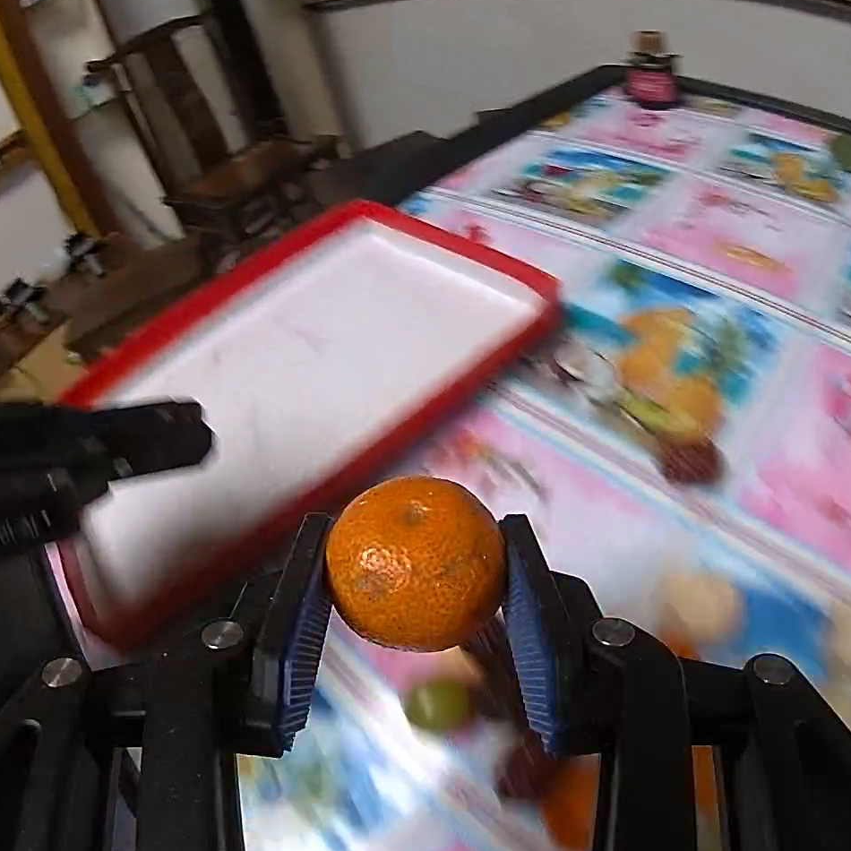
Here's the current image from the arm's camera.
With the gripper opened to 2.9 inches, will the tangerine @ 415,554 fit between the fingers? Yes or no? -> Yes.
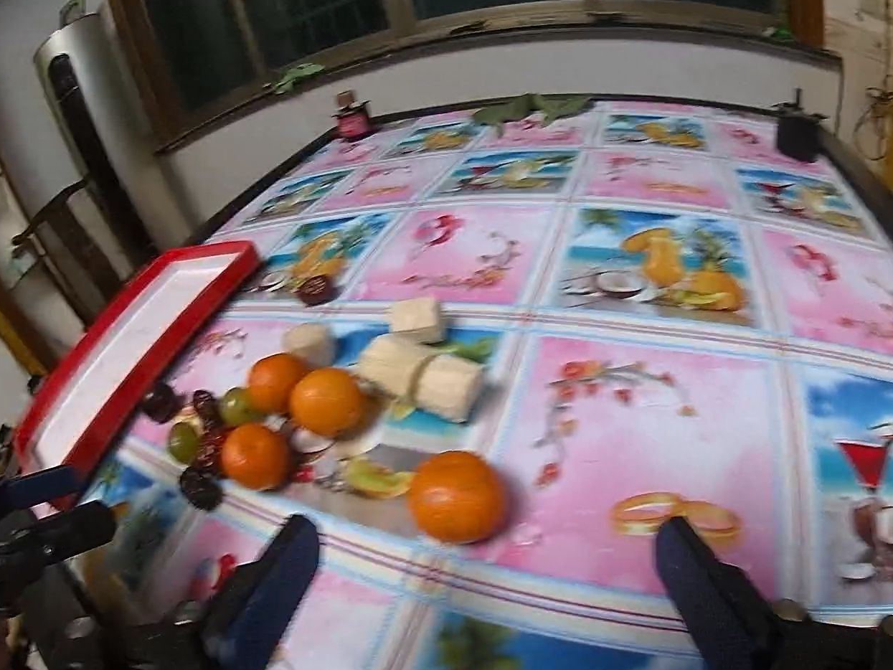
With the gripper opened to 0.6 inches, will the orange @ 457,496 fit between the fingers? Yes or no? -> No.
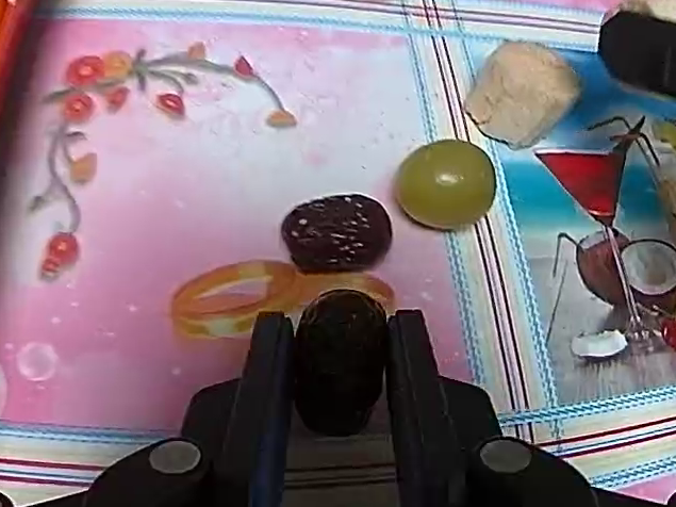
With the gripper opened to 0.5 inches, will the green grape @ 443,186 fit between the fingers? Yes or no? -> No.
